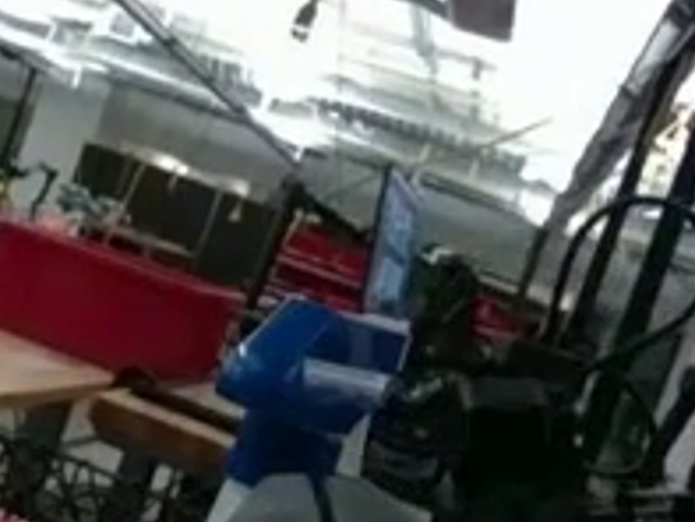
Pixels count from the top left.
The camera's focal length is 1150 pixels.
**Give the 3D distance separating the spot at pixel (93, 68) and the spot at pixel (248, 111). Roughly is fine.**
0.8 metres or so.

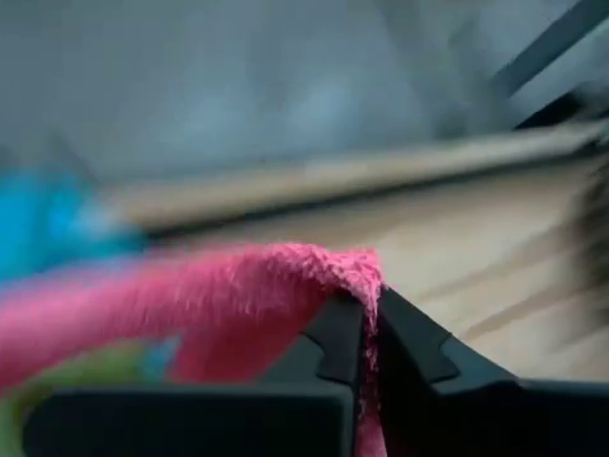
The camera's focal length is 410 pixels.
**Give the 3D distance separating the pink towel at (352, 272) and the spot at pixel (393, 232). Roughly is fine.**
0.3 metres or so.

